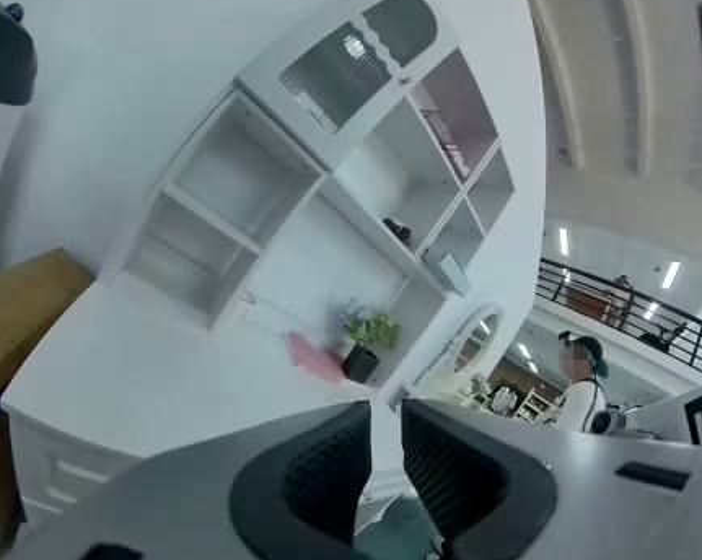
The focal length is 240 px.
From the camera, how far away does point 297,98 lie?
0.484 metres

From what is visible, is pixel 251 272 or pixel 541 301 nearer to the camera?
pixel 251 272

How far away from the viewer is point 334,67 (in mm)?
487

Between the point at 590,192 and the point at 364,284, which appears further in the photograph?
the point at 590,192

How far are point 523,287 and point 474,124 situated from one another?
1.837 metres

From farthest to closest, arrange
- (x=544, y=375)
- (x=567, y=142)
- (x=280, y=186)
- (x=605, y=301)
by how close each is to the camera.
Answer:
1. (x=544, y=375)
2. (x=567, y=142)
3. (x=605, y=301)
4. (x=280, y=186)

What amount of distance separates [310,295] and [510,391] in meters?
6.538

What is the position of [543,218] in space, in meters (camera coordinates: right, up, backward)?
(1.773, 0.586, -1.851)

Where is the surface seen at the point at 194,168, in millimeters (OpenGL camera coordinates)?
(-451, 316, -619)

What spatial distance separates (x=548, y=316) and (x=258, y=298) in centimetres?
495.1

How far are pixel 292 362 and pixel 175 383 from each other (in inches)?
17.34

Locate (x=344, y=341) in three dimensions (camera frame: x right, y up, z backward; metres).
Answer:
(-0.033, -0.287, -1.133)

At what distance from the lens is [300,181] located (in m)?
0.675

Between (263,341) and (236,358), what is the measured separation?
0.195 meters

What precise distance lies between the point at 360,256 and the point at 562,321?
458.8 centimetres

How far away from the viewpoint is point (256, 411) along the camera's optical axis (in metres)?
0.477

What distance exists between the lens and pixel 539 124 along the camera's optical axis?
1368 mm

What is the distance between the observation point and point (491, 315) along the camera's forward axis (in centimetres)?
181.1

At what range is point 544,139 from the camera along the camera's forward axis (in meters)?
1.462

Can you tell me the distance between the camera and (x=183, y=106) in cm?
40.7

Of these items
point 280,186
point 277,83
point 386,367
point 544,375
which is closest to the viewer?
point 277,83

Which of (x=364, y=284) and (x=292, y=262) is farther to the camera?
(x=364, y=284)

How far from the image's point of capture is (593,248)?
160.56 inches
